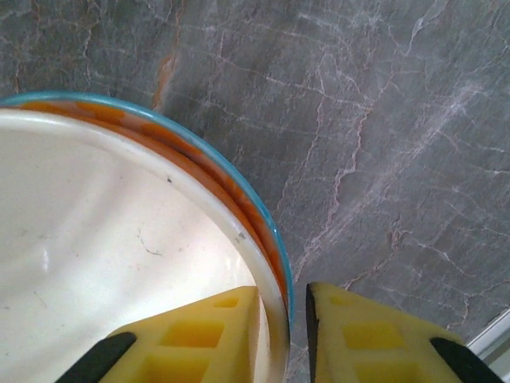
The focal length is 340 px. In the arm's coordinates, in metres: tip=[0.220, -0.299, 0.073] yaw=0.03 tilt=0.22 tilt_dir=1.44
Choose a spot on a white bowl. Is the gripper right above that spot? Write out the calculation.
White bowl: at (115, 239)
Where the gripper would land: (279, 301)
Offset right in the image ~ -0.061 m
Offset up in the image ~ 0.004 m
Image right, in the arm's axes = (cos(yaw), sin(yaw)) = (cos(0.03), sin(0.03)) = (1.000, 0.030)
Image up, in the arm's axes = (-sin(yaw), cos(yaw)) = (-0.030, 1.000)
Move = offset right * image right + offset up * image up = -0.061 * (1.000, 0.030) + 0.004 * (-0.030, 1.000) = (-0.061, 0.002) m
Goal = tip + move = (0.220, -0.299) + (-0.061, 0.002) = (0.159, -0.297) m
Distance to move = sqrt((-0.061)**2 + 0.002**2) = 0.061 m
Lined up (within 0.02 m)? 0.061 >= 0.02, so no
